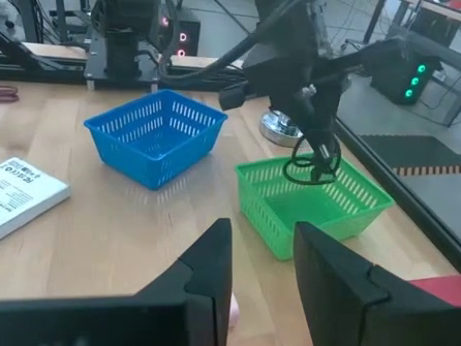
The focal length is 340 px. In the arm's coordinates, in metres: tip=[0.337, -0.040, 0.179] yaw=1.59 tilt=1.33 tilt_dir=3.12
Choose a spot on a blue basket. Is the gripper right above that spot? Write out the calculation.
Blue basket: pixel (155, 134)
Where the gripper would land: below the picture
Error right in the picture ≈ -0.112 m
Error up in the picture ≈ 0.369 m
Picture right, in the arm's axes = (cos(yaw), sin(yaw)) = (cos(1.59), sin(1.59)) = (-0.019, 1.000)
Picture up, in the arm's axes = (-sin(yaw), cos(yaw)) = (-1.000, -0.019)
Move = error right × picture right + error up × picture up = -0.112 × (-0.019, 1.000) + 0.369 × (-1.000, -0.019) = (-0.367, -0.119) m
Goal = tip + move = (0.337, -0.040) + (-0.367, -0.119) = (-0.030, -0.159) m
Distance to move = √((-0.367)² + (-0.119)²) = 0.386 m
Lined up (within 0.02 m)? 0.386 ≥ 0.02, so no
